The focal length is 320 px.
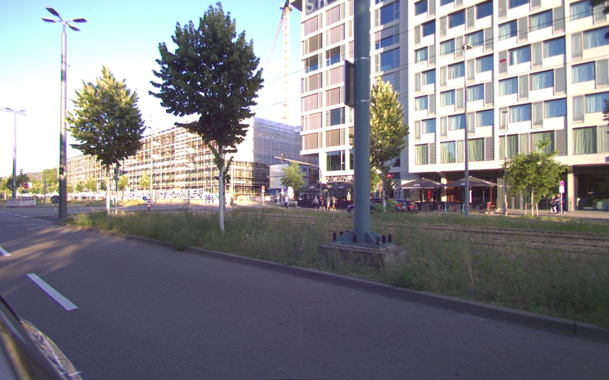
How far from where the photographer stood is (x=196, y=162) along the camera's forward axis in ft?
259

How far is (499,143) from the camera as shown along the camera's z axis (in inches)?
1274

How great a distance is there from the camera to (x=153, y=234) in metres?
9.76

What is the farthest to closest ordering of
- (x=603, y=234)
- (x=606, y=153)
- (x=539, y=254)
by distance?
(x=606, y=153) → (x=603, y=234) → (x=539, y=254)

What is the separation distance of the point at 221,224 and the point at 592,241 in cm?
1028

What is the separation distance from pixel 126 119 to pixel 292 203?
34.3 metres

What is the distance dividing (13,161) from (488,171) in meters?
57.9

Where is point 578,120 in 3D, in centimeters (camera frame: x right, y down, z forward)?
(2480, -595, 2820)

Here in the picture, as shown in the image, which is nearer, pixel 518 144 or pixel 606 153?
pixel 606 153

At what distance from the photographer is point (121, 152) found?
16.6 metres

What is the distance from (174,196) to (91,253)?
225ft

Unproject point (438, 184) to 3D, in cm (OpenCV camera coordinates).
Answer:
(1542, -49, 3507)

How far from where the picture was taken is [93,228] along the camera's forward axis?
528 inches

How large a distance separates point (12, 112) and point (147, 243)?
46.4 metres

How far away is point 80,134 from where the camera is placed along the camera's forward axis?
625 inches

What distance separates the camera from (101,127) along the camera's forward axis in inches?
637

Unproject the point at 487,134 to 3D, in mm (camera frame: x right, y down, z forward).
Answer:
(19516, -5515, 32814)

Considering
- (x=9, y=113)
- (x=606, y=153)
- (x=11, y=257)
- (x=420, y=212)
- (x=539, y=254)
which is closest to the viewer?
(x=539, y=254)

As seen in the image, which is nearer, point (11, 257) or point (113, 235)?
point (11, 257)

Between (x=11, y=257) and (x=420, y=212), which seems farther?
(x=420, y=212)

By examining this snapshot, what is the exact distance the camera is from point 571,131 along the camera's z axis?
28.5m

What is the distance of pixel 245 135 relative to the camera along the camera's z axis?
9.98 metres

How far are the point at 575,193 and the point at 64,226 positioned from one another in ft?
132
